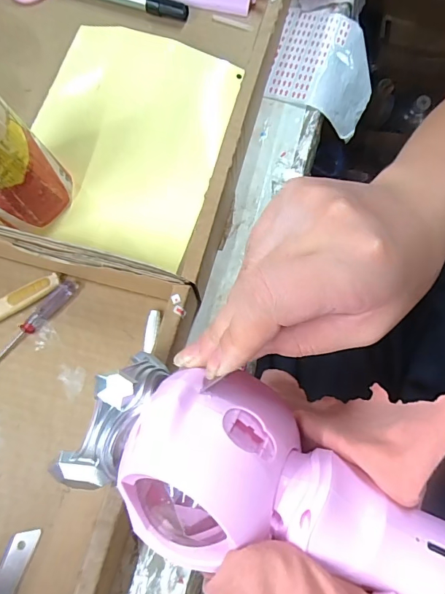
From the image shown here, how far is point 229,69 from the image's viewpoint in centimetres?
35.8

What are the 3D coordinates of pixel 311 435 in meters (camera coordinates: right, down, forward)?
(0.044, 0.067, 0.201)

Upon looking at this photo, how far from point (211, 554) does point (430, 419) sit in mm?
107

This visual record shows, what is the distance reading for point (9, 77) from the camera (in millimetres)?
385

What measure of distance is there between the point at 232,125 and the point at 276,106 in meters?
0.097

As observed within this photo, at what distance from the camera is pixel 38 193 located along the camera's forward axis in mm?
307

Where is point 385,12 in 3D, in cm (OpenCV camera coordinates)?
(28.3, -49.4, 70.0)

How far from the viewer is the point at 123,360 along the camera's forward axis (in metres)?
0.314

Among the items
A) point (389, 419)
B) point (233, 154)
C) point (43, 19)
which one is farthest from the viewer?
point (43, 19)

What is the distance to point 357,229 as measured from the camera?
0.482 feet

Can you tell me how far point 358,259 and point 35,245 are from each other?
0.755ft

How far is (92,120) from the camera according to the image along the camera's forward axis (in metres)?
0.355

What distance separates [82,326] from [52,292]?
0.113 feet

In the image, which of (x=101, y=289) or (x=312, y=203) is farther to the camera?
(x=101, y=289)

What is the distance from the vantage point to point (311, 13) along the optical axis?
0.394 m

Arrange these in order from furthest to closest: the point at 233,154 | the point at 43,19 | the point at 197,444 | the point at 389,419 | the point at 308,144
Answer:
the point at 43,19 > the point at 308,144 > the point at 233,154 > the point at 389,419 > the point at 197,444

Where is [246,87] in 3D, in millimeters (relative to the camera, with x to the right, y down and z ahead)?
(19, -161, 310)

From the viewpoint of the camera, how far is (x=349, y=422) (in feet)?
0.677

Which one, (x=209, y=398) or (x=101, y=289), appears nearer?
(x=209, y=398)

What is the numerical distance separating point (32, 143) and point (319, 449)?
26.6 cm

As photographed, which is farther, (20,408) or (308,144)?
(308,144)

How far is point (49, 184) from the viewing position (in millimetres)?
311

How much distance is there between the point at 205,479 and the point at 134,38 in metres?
0.361
